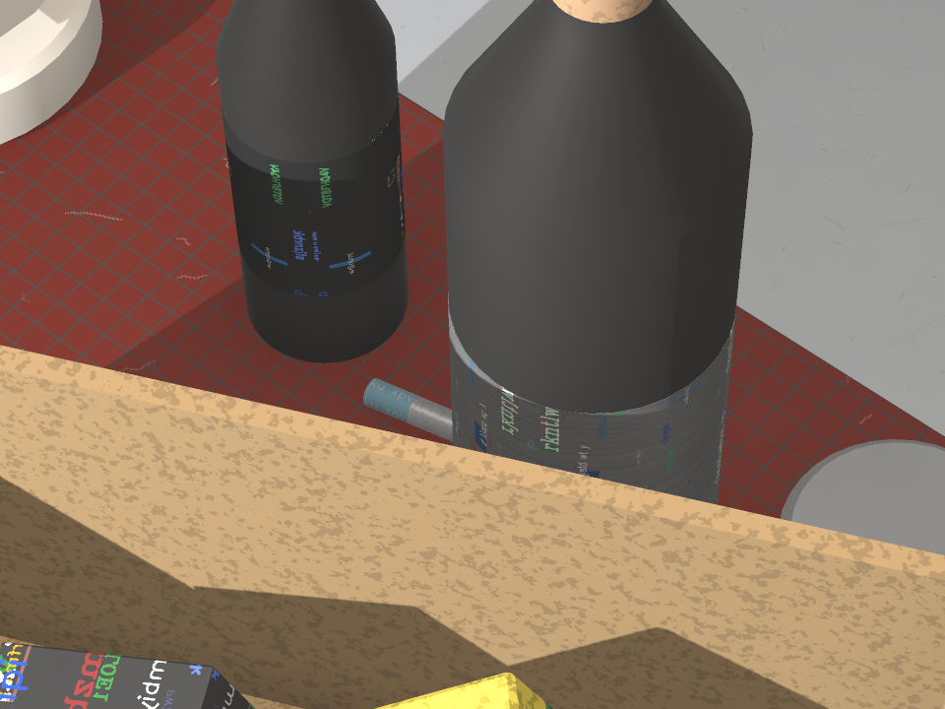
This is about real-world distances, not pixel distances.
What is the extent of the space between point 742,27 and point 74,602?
1.160 metres

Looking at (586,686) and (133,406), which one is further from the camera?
(586,686)

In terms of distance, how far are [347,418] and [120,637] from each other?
12.8 centimetres

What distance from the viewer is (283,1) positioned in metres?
0.954

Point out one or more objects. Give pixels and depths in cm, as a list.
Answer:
- battery [409,408]: 106.7 cm

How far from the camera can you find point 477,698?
2.840ft

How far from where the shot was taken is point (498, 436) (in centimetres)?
91.8

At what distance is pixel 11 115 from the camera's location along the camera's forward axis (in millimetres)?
1139

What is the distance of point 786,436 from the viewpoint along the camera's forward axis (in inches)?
42.11

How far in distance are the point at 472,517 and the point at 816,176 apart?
114.1 cm

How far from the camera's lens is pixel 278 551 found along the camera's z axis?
92.5 cm

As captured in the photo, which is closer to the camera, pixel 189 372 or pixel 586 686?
pixel 586 686

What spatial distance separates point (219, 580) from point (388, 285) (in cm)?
16.4

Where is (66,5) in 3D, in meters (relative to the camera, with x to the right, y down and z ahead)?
(-0.155, -0.133, 1.147)

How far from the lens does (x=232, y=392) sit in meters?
1.084

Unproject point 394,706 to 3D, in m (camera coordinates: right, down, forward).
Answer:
(-0.023, 0.103, 0.876)

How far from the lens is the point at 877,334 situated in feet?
6.261

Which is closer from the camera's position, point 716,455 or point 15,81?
point 716,455
